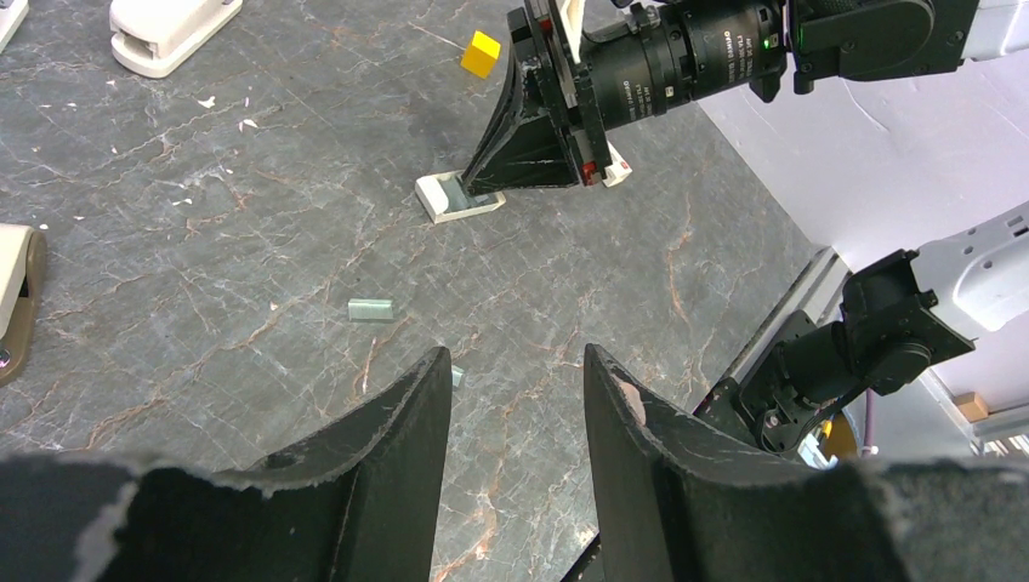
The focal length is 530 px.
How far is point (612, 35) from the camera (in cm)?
28.7
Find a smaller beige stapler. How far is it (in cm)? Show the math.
Pixel: (23, 243)
Endpoints: (23, 227), (23, 369)
Apparent span = 369 − 227 = 142 px
True span ≈ 5.7 cm
Distance from the camera = focal length × true span ÷ apparent span = 530 × 5.7 ÷ 142 = 21.3 cm
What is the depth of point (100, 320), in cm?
23.4
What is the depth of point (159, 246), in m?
0.263
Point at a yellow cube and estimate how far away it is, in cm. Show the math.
Pixel: (483, 49)
Endpoints: (472, 71), (491, 37)
Apparent span = √((491 − 472)² + (71 − 37)²) = 39 px
True span ≈ 3.3 cm
Distance from the camera = focal length × true span ÷ apparent span = 530 × 3.3 ÷ 39 = 44.8 cm
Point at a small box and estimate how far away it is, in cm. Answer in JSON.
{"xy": [970, 403], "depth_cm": 68.2}
